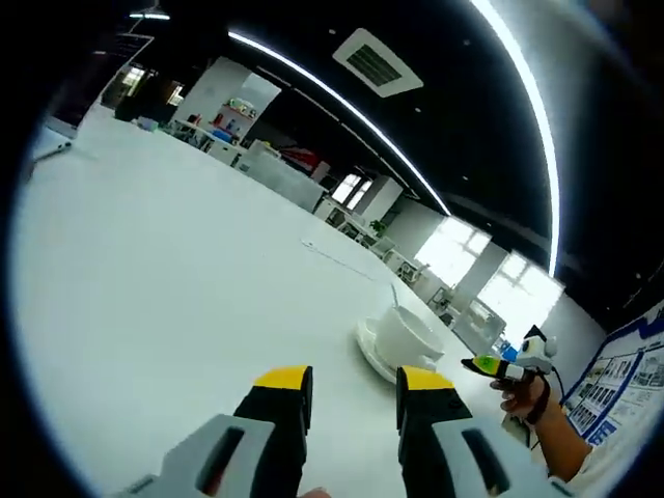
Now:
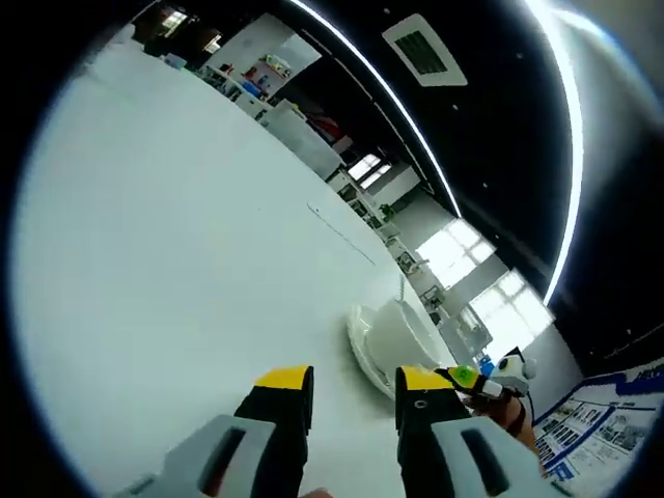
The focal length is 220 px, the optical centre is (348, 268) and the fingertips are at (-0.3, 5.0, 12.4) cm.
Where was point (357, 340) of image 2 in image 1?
[368, 349]
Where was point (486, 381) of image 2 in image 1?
[507, 365]
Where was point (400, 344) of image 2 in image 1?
[406, 343]
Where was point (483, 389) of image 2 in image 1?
[506, 373]
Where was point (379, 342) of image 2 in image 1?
[387, 347]
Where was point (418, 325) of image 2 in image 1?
[418, 324]
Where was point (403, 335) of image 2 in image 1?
[405, 336]
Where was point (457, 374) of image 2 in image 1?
[480, 362]
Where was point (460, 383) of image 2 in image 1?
[484, 370]
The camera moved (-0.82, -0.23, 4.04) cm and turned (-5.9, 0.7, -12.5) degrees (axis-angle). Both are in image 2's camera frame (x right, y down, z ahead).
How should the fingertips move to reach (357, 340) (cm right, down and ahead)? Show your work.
Match in image 1: (368, 349)
Lens distortion: too large to triangulate
Depth by eye ≈ 23.2 cm
Right of the camera ≈ 0.9 cm
Down from the camera ≈ 7.8 cm
Offset = (right, down, depth) − fingertips = (0.9, 7.8, 23.2) − (-0.3, 5.0, 12.4) = (1.2, 2.8, 10.8) cm
Is that point where the fingertips would close? no
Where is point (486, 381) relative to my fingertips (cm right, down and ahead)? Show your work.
Match in image 1: (507, 365)
Lens distortion: too large to triangulate
Depth by eye ≈ 24.3 cm
Right of the camera ≈ 20.1 cm
Down from the camera ≈ 16.4 cm
Offset = (right, down, depth) − fingertips = (20.1, 16.4, 24.3) − (-0.3, 5.0, 12.4) = (20.4, 11.4, 11.9) cm
Is that point where the fingertips would close? no
